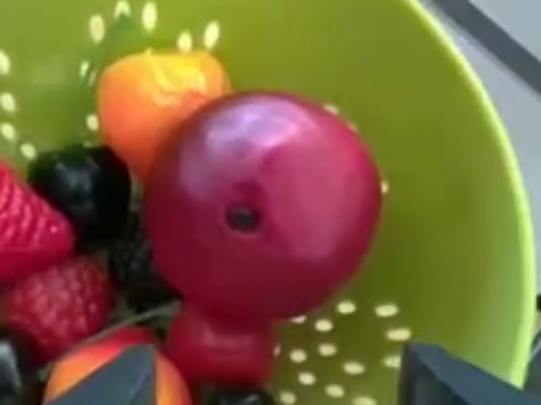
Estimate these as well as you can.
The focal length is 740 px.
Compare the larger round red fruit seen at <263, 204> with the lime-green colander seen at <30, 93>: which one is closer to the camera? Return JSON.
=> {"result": "larger round red fruit"}
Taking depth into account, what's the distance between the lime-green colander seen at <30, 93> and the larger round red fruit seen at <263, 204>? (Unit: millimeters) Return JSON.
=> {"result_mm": 71}
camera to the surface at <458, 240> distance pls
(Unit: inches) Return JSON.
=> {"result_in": 6.1}
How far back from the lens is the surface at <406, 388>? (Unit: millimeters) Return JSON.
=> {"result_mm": 110}
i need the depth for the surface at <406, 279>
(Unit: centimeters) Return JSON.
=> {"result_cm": 16.3}
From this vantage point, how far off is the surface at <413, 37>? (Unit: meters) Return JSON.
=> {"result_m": 0.159}
